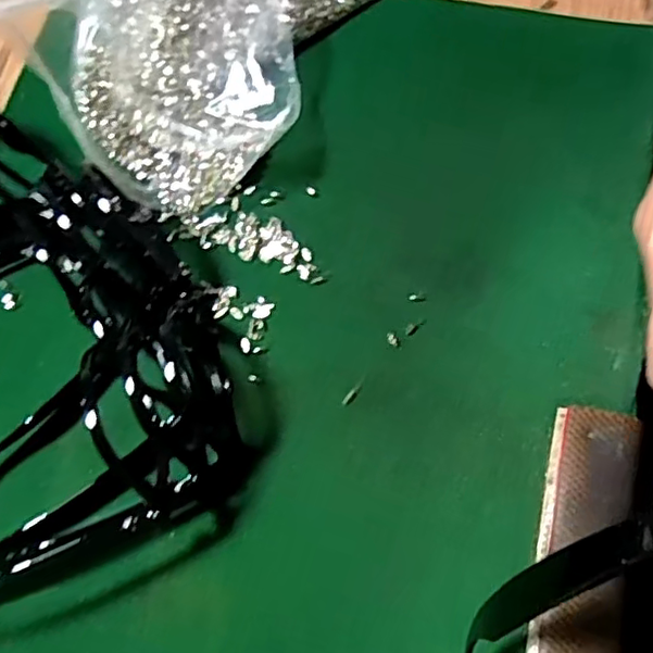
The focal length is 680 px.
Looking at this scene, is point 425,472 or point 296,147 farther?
point 296,147

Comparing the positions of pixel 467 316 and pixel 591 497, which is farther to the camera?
pixel 467 316

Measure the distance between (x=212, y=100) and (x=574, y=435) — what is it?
8.71 inches

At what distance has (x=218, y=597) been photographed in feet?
0.859

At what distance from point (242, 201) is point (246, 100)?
4.6 centimetres

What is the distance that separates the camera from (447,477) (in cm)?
27.3

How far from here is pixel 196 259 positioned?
1.024 ft

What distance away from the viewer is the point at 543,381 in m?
0.283

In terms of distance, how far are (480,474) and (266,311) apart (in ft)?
0.378

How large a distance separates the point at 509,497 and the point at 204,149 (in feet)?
0.684

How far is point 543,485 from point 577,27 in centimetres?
22.7

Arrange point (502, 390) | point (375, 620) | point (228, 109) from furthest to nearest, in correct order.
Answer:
point (228, 109) → point (502, 390) → point (375, 620)

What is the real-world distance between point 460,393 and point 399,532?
63 millimetres

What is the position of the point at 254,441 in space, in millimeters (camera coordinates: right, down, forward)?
(-30, 49, 281)

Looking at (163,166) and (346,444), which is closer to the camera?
(346,444)

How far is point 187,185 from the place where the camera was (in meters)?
0.323

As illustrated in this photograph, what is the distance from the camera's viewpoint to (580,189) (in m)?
0.314

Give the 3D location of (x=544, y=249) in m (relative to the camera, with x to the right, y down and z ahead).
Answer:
(0.099, -0.034, 0.306)

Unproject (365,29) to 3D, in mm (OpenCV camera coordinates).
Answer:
(20, -148, 348)

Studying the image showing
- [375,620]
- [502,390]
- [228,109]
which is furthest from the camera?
[228,109]

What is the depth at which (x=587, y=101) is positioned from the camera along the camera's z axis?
1.077 feet

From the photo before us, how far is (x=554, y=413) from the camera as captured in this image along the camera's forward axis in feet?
0.912

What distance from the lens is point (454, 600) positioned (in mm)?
258
